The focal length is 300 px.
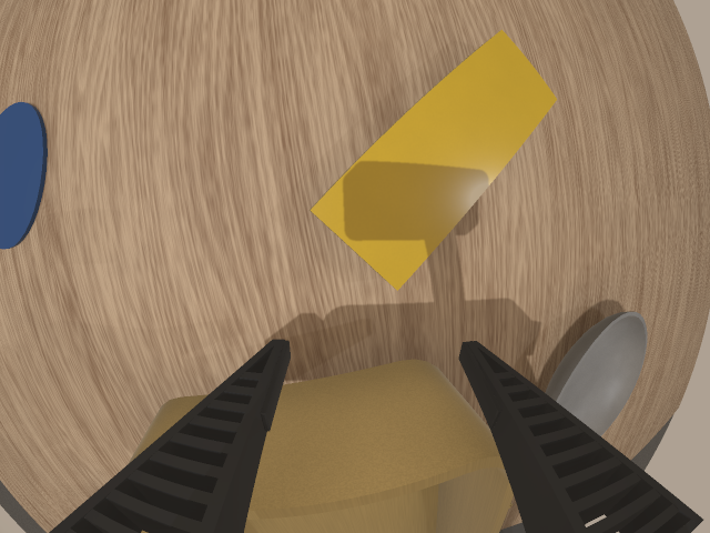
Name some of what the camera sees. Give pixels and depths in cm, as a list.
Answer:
- block [436, 160]: 11.1 cm
- bowl [601, 370]: 18.9 cm

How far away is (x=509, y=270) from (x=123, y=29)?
0.258 meters

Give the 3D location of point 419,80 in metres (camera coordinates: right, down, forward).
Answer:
(0.032, -0.091, 0.126)

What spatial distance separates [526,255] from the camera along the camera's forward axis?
154mm

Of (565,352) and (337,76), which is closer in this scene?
(337,76)

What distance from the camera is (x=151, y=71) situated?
0.333 ft

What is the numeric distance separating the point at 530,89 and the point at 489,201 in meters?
0.064

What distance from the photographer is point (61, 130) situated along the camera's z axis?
0.095 m

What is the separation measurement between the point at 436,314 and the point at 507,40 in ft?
0.484

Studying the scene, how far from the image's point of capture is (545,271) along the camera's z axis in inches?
6.26

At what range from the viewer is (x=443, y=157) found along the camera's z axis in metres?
0.111

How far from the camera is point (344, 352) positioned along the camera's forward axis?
14.5cm

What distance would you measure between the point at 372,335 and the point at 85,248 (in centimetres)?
15.9

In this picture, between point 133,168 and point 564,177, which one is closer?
point 133,168

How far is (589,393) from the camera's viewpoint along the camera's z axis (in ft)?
0.629

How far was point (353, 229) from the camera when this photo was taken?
0.111 meters

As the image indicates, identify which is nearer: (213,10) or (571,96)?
(213,10)

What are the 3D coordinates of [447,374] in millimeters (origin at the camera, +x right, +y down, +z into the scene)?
(53, 62, 159)
